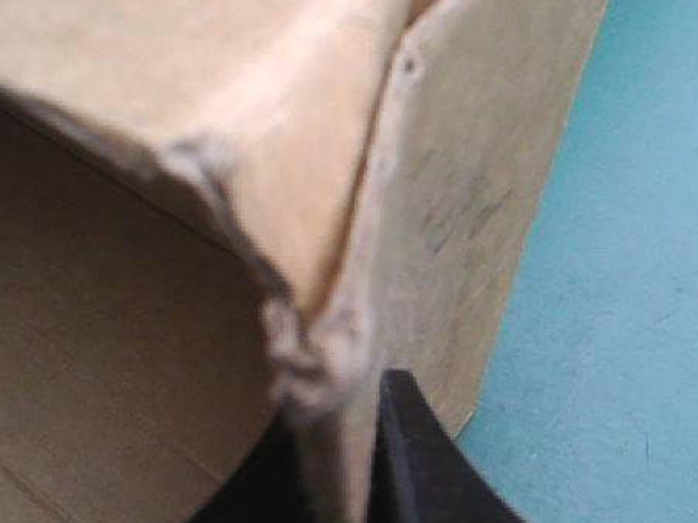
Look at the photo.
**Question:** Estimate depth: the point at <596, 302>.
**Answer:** Around 26.0 cm.

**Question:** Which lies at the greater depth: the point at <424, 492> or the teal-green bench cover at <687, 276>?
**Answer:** The teal-green bench cover at <687, 276>.

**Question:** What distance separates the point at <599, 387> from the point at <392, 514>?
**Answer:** Around 18.1 cm.

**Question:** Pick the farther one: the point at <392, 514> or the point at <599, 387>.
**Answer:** The point at <599, 387>.

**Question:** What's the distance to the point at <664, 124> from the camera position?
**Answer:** Around 29.1 cm.

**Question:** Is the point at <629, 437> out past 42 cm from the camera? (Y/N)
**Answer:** N.

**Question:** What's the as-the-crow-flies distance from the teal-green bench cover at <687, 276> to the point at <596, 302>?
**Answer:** Around 3.3 cm.

